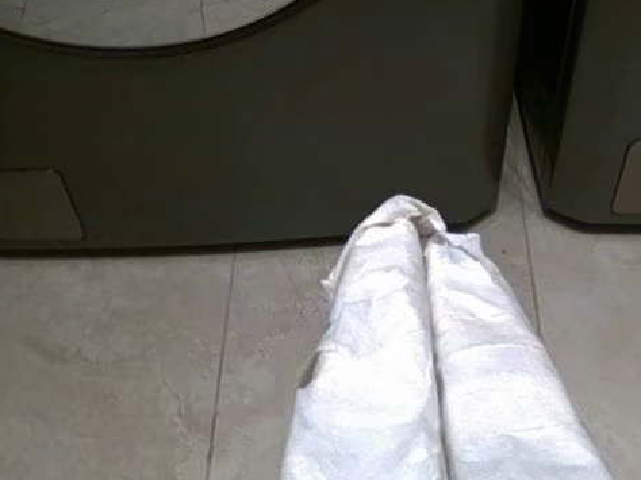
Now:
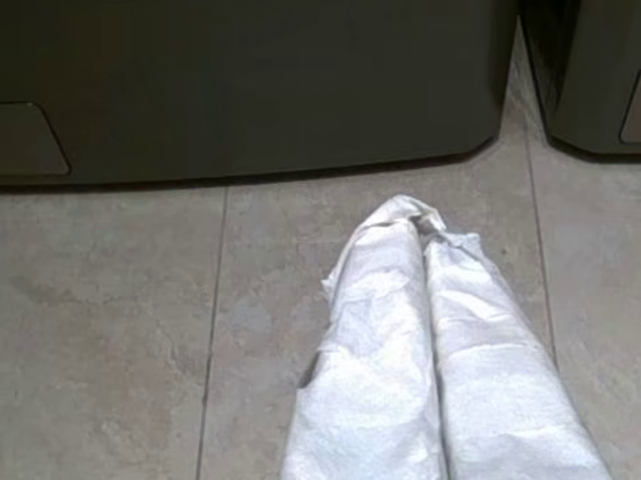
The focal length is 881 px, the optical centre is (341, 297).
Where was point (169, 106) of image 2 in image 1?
[182, 174]
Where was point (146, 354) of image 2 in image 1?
[153, 412]
